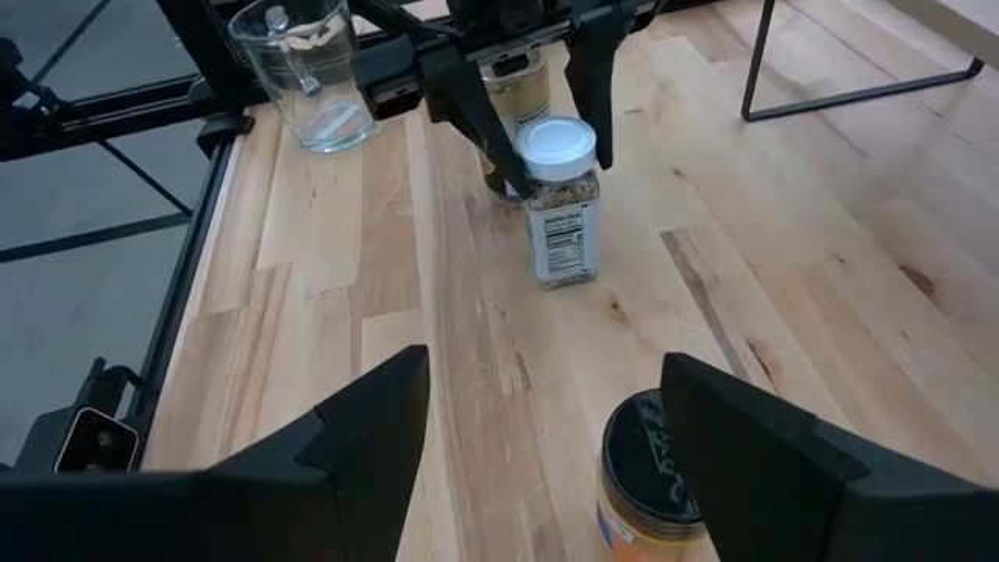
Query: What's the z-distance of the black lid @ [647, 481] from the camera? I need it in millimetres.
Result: Its depth is about 159mm.
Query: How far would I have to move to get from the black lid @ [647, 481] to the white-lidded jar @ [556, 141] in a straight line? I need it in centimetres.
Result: Close to 18.8cm.
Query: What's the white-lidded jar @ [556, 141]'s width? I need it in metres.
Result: About 0.043m.
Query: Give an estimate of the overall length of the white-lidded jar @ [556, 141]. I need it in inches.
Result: Roughly 4.3in at its longest.
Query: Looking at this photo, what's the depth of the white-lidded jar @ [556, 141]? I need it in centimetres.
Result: I'd estimate 28.2cm.
